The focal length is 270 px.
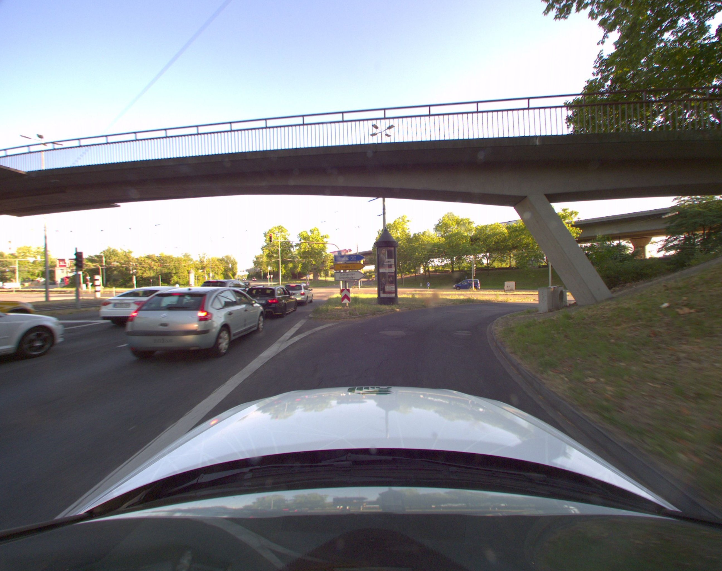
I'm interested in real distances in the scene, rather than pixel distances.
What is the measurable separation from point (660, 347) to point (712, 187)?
8.37 m

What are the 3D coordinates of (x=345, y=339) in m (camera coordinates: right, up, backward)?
(-0.58, -1.57, -7.78)

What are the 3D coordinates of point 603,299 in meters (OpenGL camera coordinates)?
(8.01, -0.51, -9.12)

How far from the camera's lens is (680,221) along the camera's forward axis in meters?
45.8

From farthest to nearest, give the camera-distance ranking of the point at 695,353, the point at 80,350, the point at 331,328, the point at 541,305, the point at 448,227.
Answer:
the point at 448,227 > the point at 541,305 > the point at 331,328 > the point at 80,350 > the point at 695,353

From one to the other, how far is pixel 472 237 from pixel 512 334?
68151mm

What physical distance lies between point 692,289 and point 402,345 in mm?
7143

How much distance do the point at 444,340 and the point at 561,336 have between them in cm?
276

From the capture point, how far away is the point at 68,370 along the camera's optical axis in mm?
5043

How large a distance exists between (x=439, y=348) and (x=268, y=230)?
3025 inches

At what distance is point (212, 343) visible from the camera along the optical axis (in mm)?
5592

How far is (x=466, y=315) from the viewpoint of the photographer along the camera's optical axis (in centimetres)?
1441

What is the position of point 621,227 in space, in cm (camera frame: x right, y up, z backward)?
(5675, 1242, -5994)

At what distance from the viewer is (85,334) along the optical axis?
8.41 m

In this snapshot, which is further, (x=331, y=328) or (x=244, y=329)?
(x=331, y=328)

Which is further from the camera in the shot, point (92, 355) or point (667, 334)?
point (92, 355)

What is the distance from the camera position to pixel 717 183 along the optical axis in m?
8.47

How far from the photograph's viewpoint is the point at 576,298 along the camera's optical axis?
1038 cm

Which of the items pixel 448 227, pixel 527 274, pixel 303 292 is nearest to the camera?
pixel 303 292

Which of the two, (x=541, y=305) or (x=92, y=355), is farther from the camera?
(x=541, y=305)

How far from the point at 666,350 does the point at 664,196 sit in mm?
8875

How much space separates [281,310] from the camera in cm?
1153

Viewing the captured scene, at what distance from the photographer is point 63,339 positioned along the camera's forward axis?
6.23 metres
